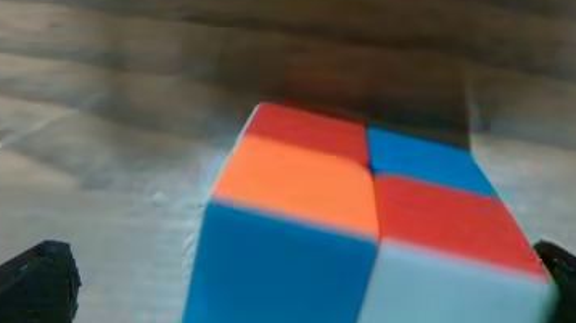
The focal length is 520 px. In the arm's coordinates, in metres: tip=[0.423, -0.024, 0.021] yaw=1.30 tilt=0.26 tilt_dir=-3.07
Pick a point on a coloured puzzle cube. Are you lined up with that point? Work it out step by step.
Coloured puzzle cube: pixel (369, 275)
Going straight down, the gripper lands at: (283, 271)
Error right in the image ~ 0.014 m
Error up in the image ~ 0.013 m
Image right, in the arm's axes = (cos(yaw), sin(yaw)) = (cos(1.30), sin(1.30)) = (0.267, 0.964)
Image up, in the arm's axes = (-sin(yaw), cos(yaw)) = (-0.964, 0.267)
Move = error right * image right + error up * image up = 0.014 * (0.267, 0.964) + 0.013 * (-0.964, 0.267) = (-0.009, 0.017) m
New position = tip + move = (0.423, -0.024) + (-0.009, 0.017) = (0.414, -0.007) m
Length of the move = sqrt((-0.009)**2 + 0.017**2) = 0.019 m
Lined up (within 0.02 m)? 0.019 < 0.02, so yes
